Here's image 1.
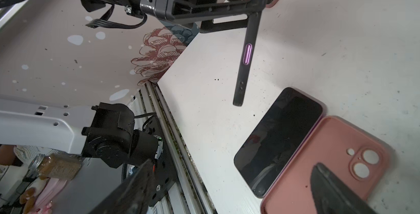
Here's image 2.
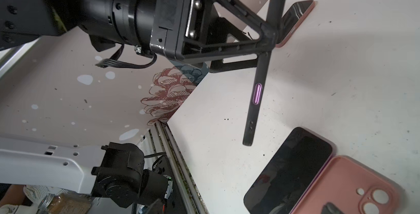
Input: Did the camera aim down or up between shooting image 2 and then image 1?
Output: down
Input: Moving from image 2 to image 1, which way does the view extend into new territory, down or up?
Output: down
